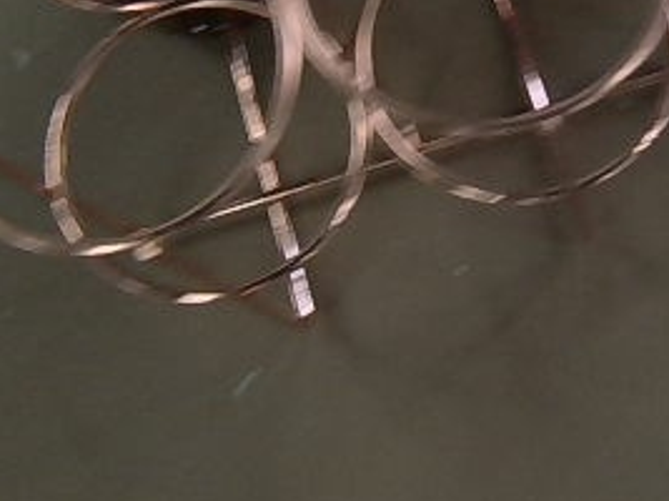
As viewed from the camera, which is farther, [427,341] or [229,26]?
[229,26]

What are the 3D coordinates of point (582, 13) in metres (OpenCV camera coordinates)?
(0.081, -0.078, 0.372)

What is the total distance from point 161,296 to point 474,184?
0.335 feet

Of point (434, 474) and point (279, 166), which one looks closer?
point (434, 474)

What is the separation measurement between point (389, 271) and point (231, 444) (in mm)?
69

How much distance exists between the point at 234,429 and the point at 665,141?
15.8cm

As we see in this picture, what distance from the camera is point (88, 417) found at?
1.218 feet

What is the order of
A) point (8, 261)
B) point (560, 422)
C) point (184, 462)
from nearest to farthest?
point (560, 422), point (184, 462), point (8, 261)

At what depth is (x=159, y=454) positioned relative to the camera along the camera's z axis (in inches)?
14.31

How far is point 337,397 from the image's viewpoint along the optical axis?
14.00 inches

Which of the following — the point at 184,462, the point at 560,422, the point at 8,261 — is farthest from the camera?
the point at 8,261

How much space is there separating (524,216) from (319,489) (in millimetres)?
101

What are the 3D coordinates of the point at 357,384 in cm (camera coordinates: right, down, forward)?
(0.7, 4.0, 35.5)

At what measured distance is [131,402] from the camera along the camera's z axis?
0.369 metres

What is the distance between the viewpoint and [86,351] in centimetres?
37.7

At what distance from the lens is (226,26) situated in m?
0.397

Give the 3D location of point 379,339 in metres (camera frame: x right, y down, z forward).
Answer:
(0.014, 0.027, 0.357)

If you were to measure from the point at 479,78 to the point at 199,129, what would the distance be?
0.093 m

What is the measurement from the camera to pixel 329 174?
374 millimetres

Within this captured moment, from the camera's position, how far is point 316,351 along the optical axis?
0.361 m

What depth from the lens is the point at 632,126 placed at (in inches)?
14.05

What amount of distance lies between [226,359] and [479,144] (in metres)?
0.102
